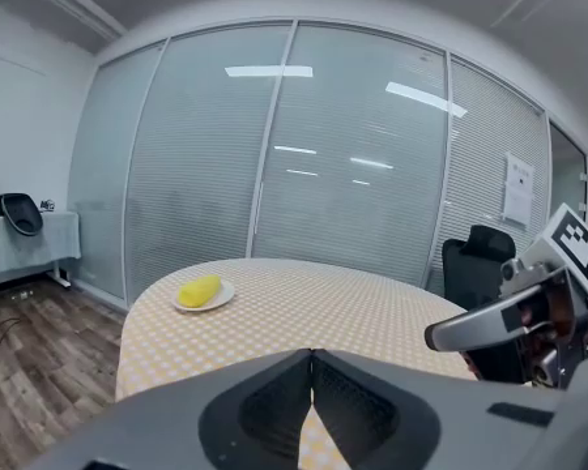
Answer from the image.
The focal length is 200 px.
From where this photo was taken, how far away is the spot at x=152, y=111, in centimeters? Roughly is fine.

121

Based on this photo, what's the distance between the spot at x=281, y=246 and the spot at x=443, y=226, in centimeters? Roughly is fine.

98

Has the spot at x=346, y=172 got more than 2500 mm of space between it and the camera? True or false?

false

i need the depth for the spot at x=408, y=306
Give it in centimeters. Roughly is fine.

51

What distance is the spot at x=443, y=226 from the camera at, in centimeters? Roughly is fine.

100

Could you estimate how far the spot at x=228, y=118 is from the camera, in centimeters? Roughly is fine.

114

